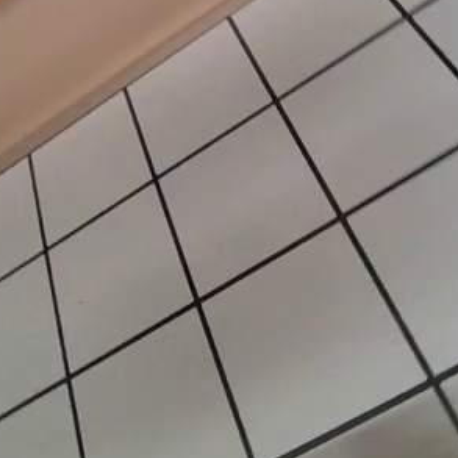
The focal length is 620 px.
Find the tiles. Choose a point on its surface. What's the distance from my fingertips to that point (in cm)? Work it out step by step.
Where the fingertips would meet: at (232, 383), depth ≈ 9.4 cm
Tiles: at (274, 327), depth ≈ 33.8 cm
Ahead = object depth - fingertip depth = 33.8 - 9.4 = 24.4 cm
Right of the fingertips ≈ 2.6 cm
Down from the fingertips ≈ 5.8 cm
Total distance = sqrt(ahead^2 + right^2 + down^2) = sqrt(24.4^2 + 2.6^2 + 5.8^2) = 25.2 cm
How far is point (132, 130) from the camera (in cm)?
46.6
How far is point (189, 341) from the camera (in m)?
0.36
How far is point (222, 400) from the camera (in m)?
0.33
